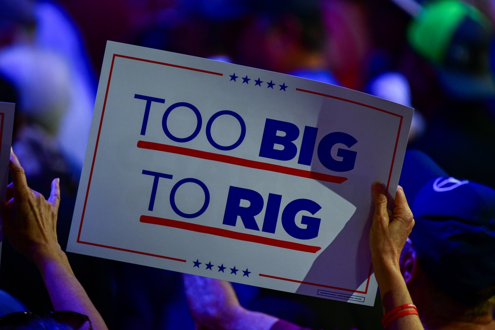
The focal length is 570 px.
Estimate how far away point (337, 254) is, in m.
1.019
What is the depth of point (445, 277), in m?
1.145
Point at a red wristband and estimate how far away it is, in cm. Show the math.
Pixel: (396, 310)
Endpoints: (381, 319), (412, 304)
Size in pixels = √((412 - 381)² + (319 - 304)²) = 34 px
True size ≈ 5.8 cm
Distance from the camera = focal length × true size / size in pixels = 570 × 5.8 / 34 = 97.2 cm
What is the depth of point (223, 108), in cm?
99.5
